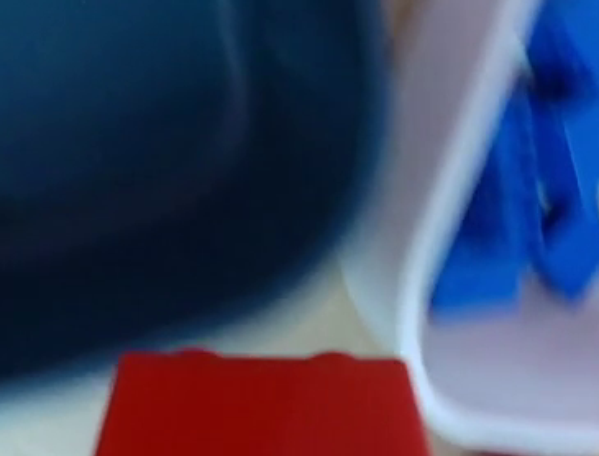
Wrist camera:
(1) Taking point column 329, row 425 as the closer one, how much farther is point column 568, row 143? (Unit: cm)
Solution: 15.5 centimetres.
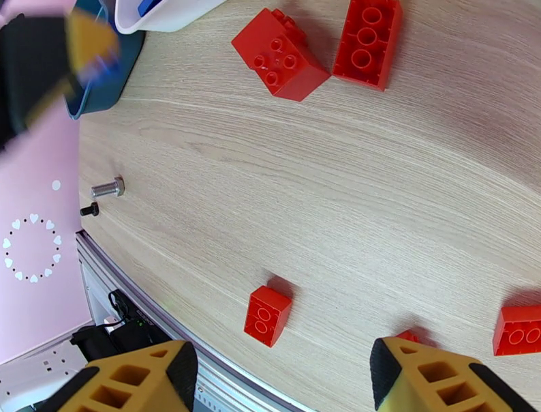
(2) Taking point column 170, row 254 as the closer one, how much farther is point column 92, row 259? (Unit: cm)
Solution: 18.1 centimetres.
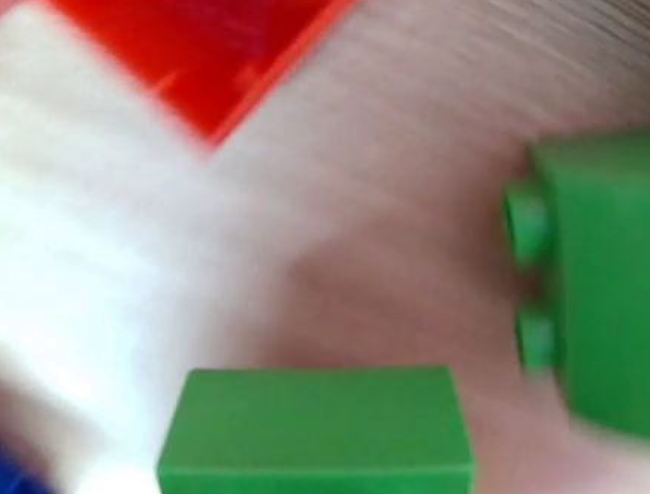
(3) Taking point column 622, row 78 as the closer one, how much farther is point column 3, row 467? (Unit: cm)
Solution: 2.8 centimetres.
